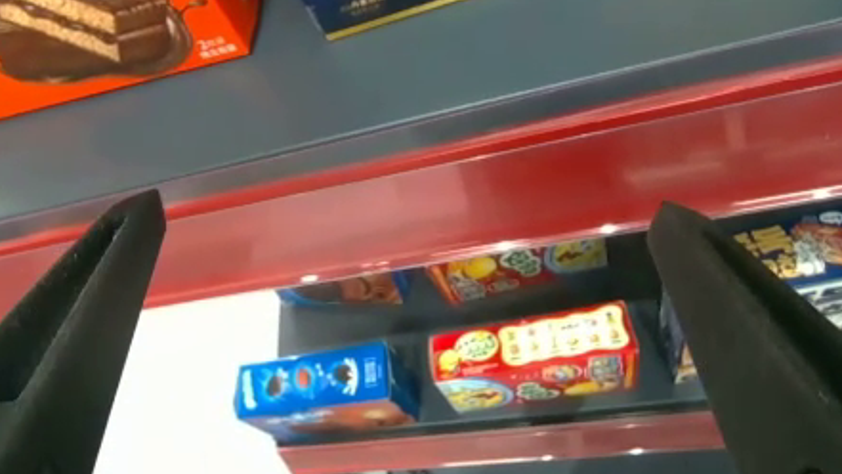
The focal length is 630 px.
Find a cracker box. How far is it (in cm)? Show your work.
Pixel: (558, 354)
Endpoints: (434, 378), (637, 342)
Size in the image = √((637 - 434)² + (378 - 342)²) = 206 px
Physical size ≈ 14.9 cm
Distance = focal length · physical size / size in the image = 630 · 14.9 / 206 = 45.6 cm
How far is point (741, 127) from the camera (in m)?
0.171
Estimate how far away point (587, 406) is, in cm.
50.0
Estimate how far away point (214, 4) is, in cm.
21.0
